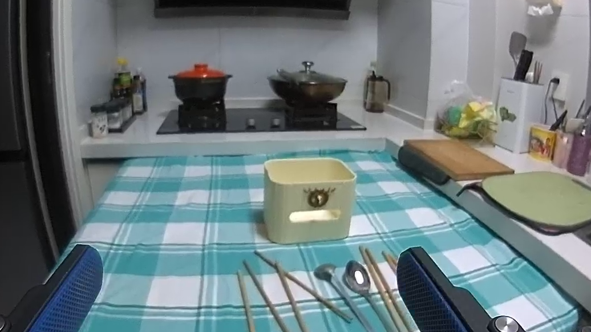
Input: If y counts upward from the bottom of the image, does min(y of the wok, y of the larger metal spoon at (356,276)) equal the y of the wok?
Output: No.
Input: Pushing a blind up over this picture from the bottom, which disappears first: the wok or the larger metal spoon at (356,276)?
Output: The larger metal spoon.
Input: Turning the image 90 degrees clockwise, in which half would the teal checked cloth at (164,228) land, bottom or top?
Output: Top.
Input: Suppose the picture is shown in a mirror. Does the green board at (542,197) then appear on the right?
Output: No.
